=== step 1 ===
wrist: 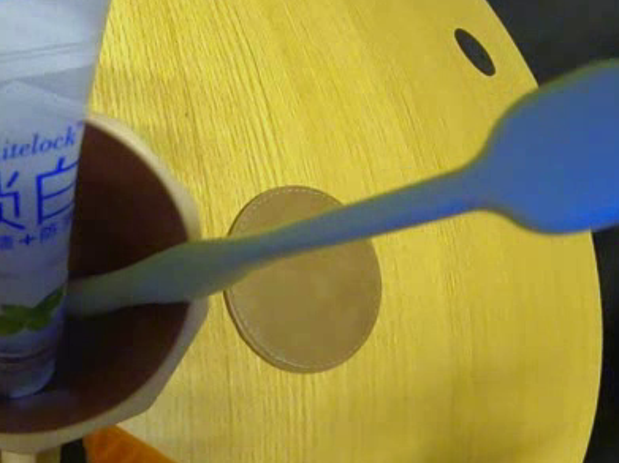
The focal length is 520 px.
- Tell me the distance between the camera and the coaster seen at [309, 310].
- About 25.0 cm
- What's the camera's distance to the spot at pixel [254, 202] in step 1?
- About 25.1 cm
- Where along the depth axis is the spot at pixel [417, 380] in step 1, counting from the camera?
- About 29.5 cm
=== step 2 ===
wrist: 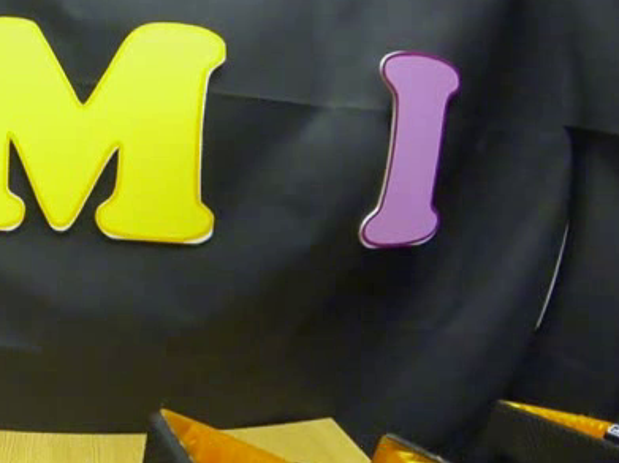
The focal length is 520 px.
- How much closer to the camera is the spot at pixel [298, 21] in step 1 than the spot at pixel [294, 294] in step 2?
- 42.9 cm
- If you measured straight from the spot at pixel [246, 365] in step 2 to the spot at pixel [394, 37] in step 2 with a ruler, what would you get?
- About 60.4 cm
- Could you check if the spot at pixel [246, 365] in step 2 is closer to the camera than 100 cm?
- Yes
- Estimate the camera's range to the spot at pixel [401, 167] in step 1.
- About 33.2 cm
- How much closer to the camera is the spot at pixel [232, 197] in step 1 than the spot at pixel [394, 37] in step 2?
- 49.0 cm
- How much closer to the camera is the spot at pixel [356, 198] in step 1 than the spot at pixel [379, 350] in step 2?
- 55.2 cm
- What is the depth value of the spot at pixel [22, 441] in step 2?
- About 59.0 cm
